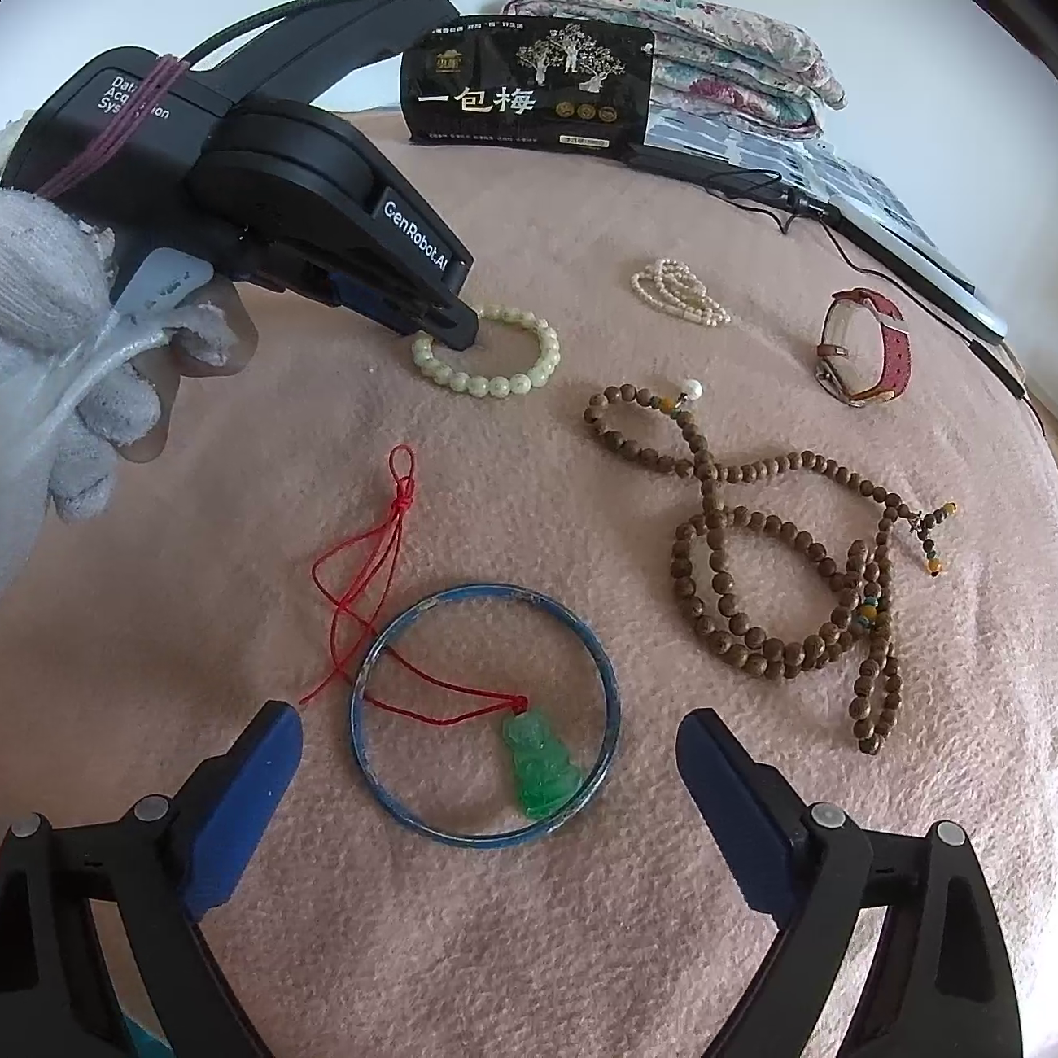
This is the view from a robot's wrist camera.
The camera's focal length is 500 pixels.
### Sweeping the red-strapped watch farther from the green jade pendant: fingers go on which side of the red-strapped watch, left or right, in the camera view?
left

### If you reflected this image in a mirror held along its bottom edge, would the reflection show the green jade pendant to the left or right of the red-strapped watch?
left

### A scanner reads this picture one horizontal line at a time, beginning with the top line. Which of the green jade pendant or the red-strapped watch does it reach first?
the red-strapped watch

